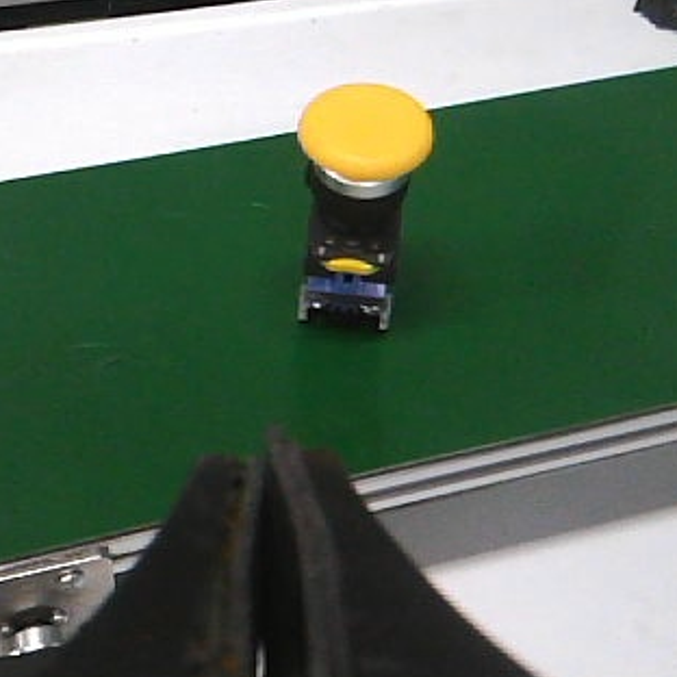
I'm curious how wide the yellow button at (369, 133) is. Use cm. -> 3.6 cm
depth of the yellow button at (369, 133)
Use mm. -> 288 mm
